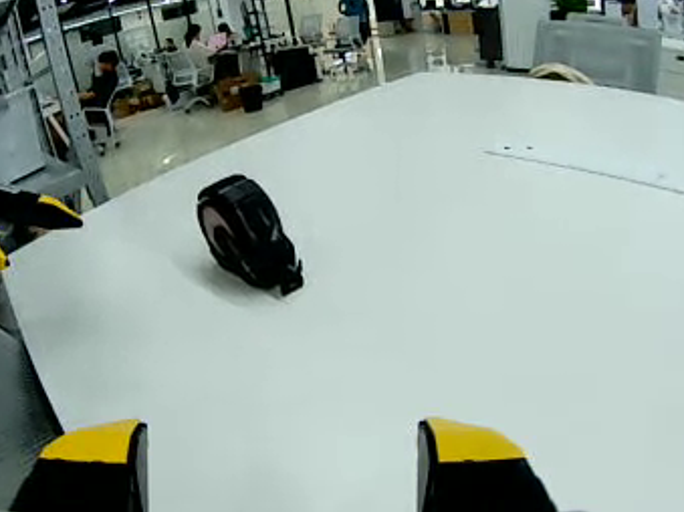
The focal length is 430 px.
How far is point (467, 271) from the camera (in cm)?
32.2
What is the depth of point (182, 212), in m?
0.546
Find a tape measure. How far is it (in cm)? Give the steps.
Pixel: (251, 232)
Edges: (219, 180), (271, 289)
Span in the image = √((271 - 219)² + (289 - 180)²) = 121 px
True span ≈ 10.2 cm
Depth = focal length × true span / span in the image = 430 × 10.2 / 121 = 36.2 cm
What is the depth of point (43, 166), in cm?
115.0
